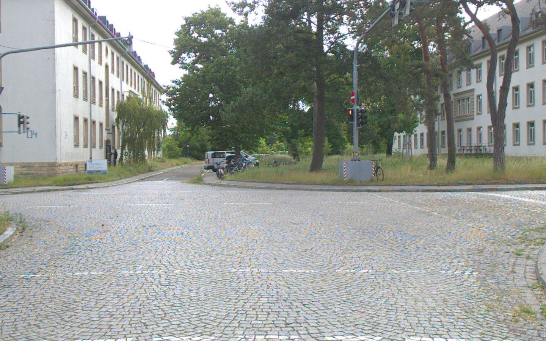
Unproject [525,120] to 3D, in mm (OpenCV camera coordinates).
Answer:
(24512, -4626, 60118)

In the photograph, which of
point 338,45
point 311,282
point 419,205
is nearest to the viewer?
point 311,282

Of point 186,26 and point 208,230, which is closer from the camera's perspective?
point 208,230

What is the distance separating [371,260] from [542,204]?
11315 mm

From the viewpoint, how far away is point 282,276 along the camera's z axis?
785 centimetres

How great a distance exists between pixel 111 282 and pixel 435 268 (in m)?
4.36

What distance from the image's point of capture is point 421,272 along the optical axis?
823 centimetres

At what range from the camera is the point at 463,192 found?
2384cm

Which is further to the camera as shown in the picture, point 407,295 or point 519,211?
point 519,211

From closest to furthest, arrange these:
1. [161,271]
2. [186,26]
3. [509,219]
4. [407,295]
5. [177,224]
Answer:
[407,295], [161,271], [177,224], [509,219], [186,26]

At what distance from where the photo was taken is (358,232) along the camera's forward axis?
1221 cm

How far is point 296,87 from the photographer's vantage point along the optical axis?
1269 inches

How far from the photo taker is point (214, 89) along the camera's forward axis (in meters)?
45.8

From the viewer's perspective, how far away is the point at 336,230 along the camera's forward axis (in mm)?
12583

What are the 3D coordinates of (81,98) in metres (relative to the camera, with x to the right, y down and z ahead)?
(-14.50, -5.17, 45.74)

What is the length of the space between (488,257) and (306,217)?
6161mm

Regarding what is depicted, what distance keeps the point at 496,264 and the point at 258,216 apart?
7.39 metres

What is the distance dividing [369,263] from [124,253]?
12.6 feet

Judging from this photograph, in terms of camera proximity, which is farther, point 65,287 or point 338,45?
point 338,45

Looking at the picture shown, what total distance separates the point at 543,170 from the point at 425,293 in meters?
24.3

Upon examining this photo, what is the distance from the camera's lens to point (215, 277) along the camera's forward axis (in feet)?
24.8

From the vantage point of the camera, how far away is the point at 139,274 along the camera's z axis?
26.7 ft

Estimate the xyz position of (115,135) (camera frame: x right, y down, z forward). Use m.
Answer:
(-15.55, -3.28, 59.71)
